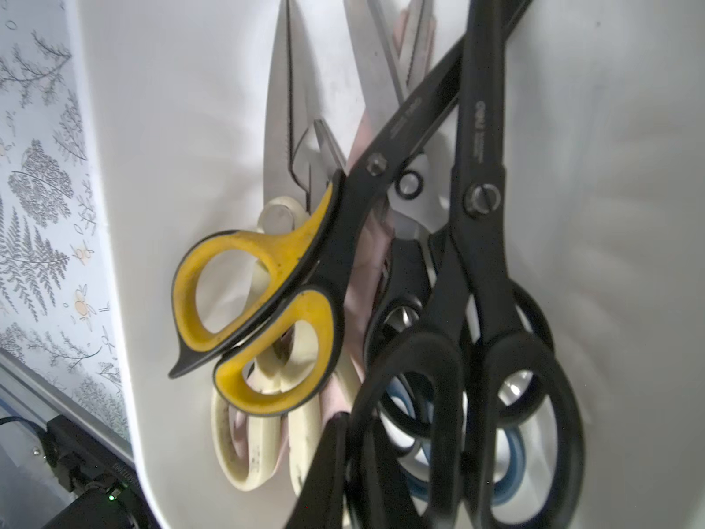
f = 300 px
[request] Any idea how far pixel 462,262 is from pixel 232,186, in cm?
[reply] 10.7
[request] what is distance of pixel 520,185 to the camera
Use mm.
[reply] 110
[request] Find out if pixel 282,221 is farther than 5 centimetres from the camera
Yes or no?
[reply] Yes
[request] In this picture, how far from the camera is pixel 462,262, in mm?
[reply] 82
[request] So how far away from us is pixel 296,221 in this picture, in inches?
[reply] 4.6
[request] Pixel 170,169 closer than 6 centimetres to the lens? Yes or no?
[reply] No
